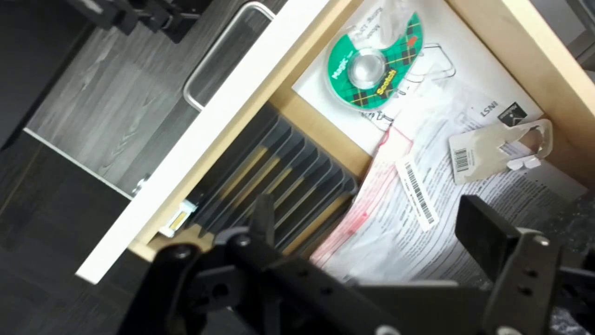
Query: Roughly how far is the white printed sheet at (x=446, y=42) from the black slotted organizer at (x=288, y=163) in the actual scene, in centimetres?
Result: It comes to 18.7 centimetres.
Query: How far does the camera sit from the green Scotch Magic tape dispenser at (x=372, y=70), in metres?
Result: Its depth is about 0.303 metres.
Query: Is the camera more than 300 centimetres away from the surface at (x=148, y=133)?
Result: Nope
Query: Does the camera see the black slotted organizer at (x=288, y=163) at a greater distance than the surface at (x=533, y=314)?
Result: Yep
